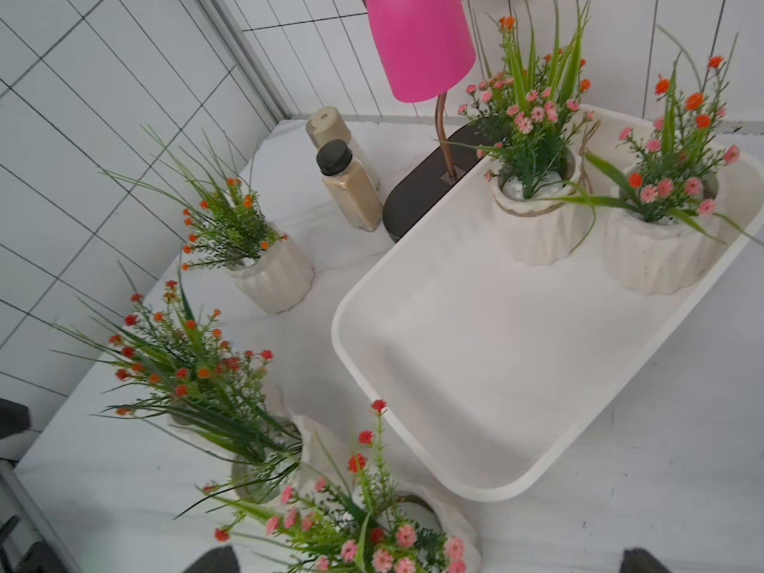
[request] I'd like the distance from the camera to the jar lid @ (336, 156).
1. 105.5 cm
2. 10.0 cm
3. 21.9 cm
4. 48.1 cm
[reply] 4
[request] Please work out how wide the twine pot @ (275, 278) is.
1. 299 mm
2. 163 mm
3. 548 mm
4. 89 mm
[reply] 4
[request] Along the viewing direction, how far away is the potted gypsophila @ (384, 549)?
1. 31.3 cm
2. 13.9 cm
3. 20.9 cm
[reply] 3
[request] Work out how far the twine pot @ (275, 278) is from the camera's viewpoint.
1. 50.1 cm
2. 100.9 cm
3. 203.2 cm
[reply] 1
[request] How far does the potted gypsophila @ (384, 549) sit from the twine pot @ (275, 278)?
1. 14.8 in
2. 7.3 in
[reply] 1
